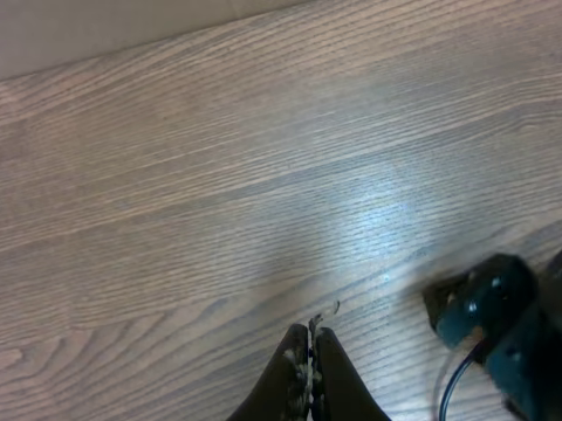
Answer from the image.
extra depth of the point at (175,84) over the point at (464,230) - 5.5 cm
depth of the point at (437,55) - 34.3 cm
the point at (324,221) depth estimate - 33.5 cm
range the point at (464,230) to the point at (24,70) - 44.1 cm
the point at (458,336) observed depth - 22.0 cm
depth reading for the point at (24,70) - 38.9 cm
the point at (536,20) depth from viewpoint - 33.5 cm
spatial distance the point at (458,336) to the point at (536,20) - 31.1 cm
